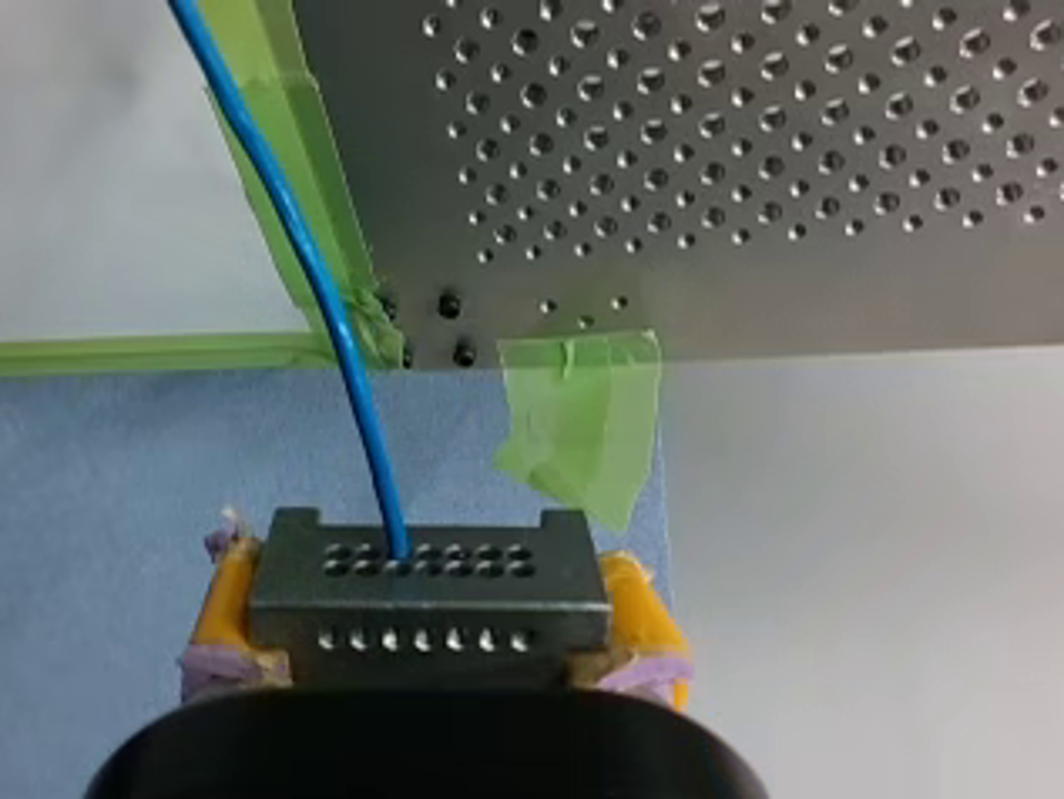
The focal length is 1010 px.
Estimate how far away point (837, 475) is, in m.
0.65
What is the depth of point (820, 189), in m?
0.37
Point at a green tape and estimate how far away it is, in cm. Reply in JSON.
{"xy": [582, 381], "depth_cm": 46.5}
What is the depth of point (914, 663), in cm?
74.2
